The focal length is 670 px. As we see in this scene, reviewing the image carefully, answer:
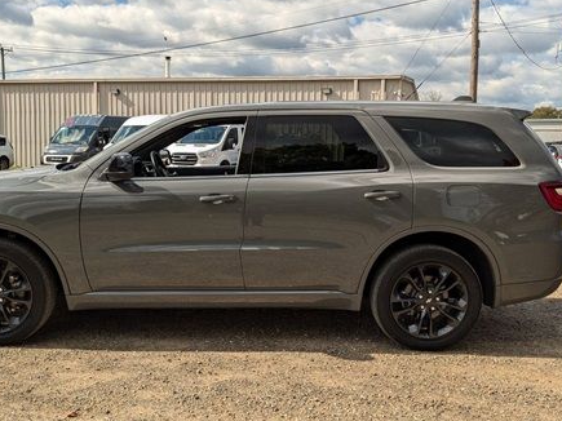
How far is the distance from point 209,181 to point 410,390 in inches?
78.3

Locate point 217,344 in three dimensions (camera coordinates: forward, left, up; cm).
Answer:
(498, 47, -100)

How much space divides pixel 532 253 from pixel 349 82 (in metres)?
26.2

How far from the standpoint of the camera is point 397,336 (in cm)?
491

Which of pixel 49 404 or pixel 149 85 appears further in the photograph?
pixel 149 85

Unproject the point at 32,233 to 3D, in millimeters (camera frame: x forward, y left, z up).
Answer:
(4712, 1771, -160)

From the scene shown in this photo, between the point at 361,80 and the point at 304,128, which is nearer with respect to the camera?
the point at 304,128

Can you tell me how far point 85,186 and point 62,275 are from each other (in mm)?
667

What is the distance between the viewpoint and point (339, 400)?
397 cm

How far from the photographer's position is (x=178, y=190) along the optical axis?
4.79m

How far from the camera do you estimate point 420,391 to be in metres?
4.17

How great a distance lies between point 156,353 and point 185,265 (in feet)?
2.17

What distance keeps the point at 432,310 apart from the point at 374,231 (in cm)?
73

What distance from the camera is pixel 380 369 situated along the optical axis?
4.53 meters

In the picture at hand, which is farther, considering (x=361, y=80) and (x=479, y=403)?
(x=361, y=80)

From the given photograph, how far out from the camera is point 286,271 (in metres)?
4.83

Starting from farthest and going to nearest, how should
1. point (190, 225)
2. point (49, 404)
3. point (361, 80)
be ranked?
1. point (361, 80)
2. point (190, 225)
3. point (49, 404)

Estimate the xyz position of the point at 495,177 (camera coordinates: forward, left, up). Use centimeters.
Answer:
(493, -153, 23)

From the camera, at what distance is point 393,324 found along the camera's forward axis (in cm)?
490

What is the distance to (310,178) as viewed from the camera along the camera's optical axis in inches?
191

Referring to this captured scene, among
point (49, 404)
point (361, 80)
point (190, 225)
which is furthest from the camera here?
point (361, 80)

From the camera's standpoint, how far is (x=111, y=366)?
4.47 metres

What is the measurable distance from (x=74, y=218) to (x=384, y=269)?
2.25m
